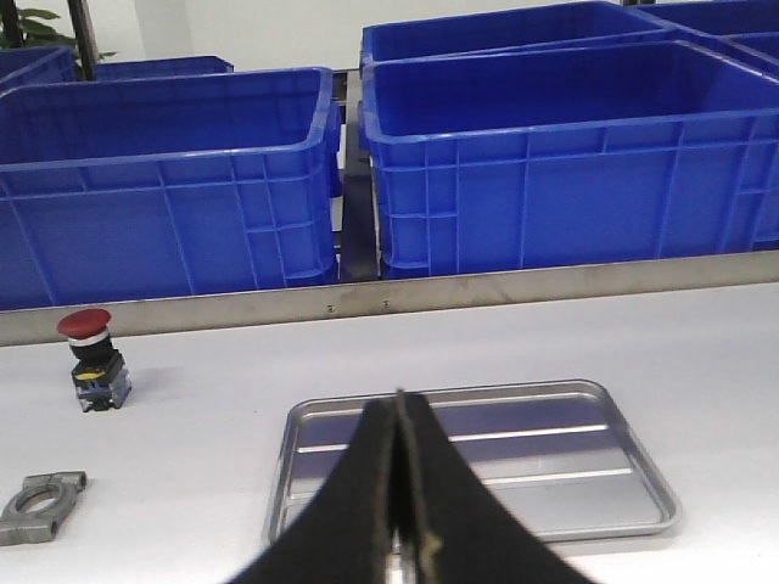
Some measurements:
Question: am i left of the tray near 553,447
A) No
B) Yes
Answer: B

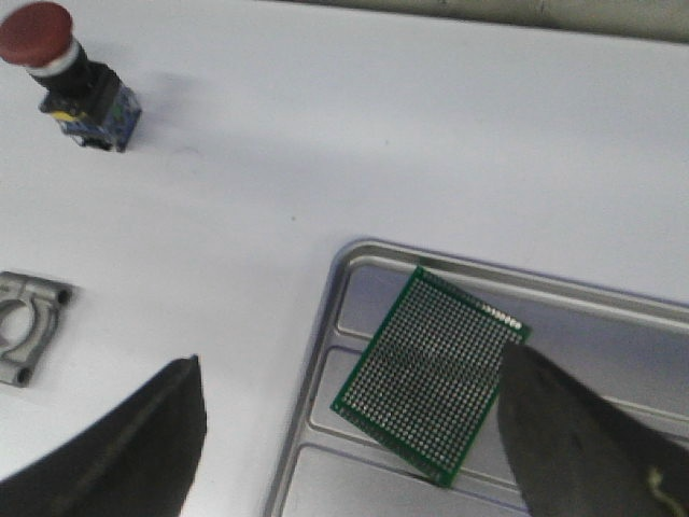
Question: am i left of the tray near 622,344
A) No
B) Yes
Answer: B

